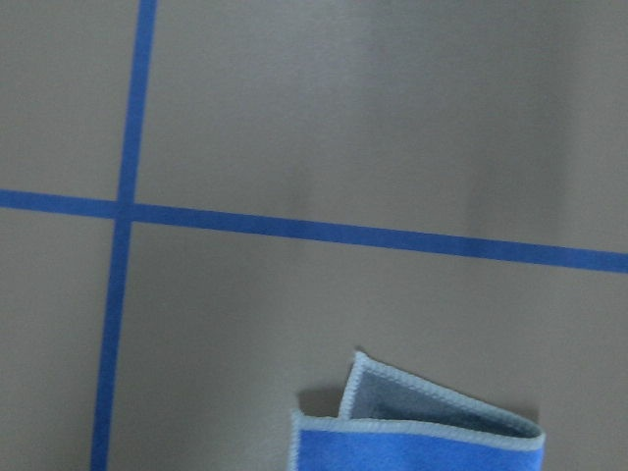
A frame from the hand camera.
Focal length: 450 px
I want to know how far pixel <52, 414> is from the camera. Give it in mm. Maybe 259 millimeters.
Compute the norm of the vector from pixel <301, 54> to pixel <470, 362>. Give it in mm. Around 188 millimeters, point to point.
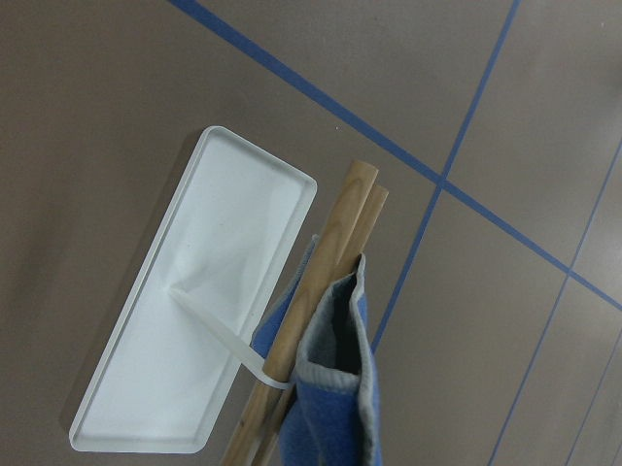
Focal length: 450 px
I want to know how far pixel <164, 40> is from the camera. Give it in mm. Maybe 283 millimeters.
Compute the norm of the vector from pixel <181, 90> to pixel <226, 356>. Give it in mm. Around 208 millimeters, point to point.
